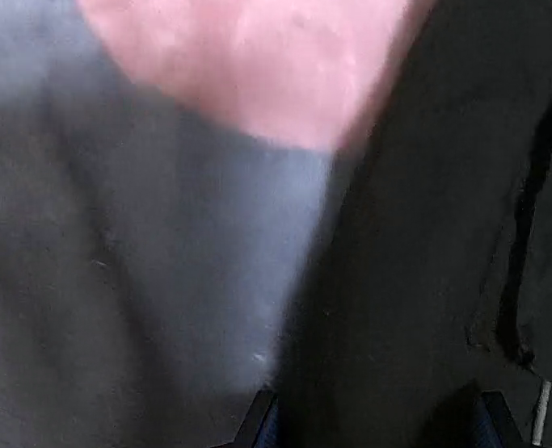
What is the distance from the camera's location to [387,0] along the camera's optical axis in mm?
135

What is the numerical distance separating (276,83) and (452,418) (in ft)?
0.325

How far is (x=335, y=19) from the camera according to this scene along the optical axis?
132 millimetres

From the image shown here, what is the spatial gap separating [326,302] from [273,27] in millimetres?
74

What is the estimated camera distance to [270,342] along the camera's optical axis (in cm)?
12.5

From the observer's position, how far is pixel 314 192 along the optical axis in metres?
0.128

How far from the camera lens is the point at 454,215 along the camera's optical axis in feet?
0.392

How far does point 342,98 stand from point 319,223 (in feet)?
0.113

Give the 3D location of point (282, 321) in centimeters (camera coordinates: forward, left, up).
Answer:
(12.6, -0.1, -2.5)

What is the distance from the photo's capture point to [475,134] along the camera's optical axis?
4.86 inches

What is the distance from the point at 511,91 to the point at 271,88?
6.7 cm

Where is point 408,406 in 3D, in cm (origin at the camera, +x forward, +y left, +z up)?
(11.5, -3.2, -4.5)

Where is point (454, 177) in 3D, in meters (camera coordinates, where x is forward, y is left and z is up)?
(0.121, -0.045, 0.012)

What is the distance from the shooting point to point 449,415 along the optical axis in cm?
11.7

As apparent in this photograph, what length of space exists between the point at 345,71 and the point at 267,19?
1.01 inches

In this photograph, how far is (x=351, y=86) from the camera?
0.131 metres

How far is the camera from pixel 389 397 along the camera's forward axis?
0.376ft

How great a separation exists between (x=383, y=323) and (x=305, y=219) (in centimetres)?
3.2
